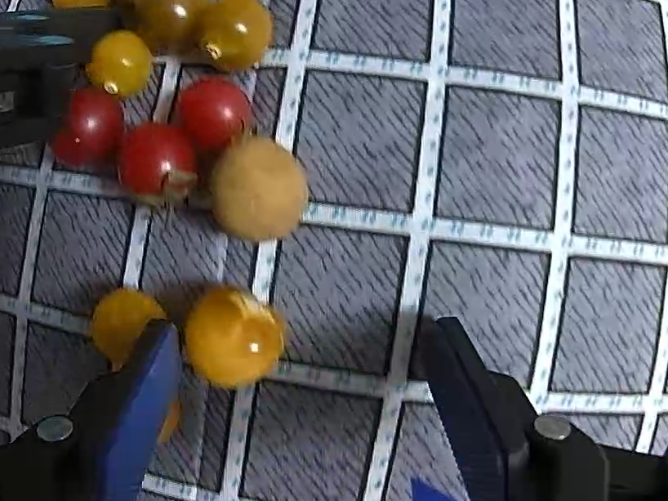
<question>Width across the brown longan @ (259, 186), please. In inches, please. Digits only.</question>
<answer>0.9</answer>
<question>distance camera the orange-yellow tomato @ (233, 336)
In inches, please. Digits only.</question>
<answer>4.4</answer>
